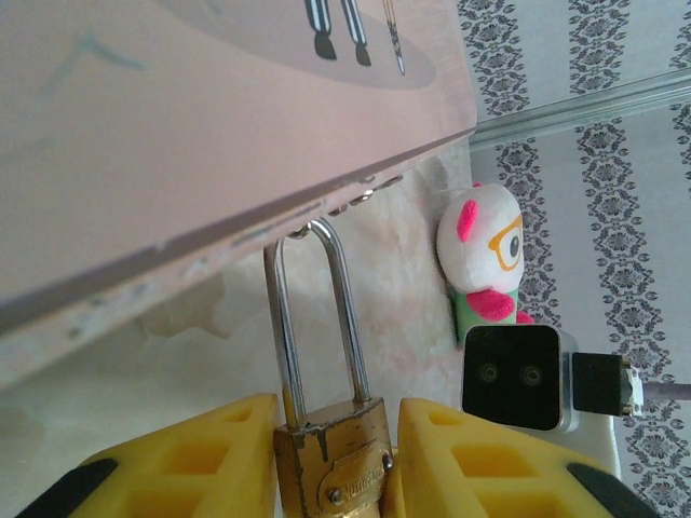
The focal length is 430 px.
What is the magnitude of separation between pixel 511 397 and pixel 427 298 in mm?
215

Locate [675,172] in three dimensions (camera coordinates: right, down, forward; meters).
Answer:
(0.521, -0.140, 0.649)

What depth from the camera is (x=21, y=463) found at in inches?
3.63

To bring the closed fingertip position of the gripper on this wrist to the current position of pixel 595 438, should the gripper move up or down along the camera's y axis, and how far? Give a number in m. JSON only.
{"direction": "down", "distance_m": 0.034}

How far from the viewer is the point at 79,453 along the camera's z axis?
103 mm

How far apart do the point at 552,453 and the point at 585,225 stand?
73.2 centimetres

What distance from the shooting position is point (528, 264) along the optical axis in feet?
2.35

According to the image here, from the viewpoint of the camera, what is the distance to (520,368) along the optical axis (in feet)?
0.57

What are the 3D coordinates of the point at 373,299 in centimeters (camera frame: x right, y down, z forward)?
(2.3, 2.4, 27.8)

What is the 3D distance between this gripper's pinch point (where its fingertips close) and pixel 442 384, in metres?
0.33

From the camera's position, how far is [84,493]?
0.06m

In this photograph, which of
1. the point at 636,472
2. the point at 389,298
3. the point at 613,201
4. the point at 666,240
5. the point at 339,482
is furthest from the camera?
the point at 613,201

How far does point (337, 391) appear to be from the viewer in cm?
22.1

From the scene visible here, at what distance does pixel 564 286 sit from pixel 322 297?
1.956 feet

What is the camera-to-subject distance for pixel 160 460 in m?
0.07

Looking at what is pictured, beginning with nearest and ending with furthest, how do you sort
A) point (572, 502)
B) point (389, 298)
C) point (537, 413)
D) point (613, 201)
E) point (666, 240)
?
point (572, 502)
point (537, 413)
point (389, 298)
point (666, 240)
point (613, 201)

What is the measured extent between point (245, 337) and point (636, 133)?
30.70 inches

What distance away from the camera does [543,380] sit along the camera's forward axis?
16.7cm

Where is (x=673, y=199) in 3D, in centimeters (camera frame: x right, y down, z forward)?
(51.2, -9.7, 64.2)

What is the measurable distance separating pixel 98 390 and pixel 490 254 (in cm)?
34.6

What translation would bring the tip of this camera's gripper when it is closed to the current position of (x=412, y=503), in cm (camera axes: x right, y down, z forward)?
(1.3, 1.2, -1.4)

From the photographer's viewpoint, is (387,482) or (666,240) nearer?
(387,482)

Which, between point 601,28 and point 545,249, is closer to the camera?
point 601,28

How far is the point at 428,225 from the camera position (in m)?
0.42

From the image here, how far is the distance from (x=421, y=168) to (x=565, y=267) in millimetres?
401

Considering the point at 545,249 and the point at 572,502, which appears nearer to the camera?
the point at 572,502

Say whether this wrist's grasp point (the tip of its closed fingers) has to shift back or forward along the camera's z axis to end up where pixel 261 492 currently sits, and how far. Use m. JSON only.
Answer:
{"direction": "back", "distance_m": 0.021}
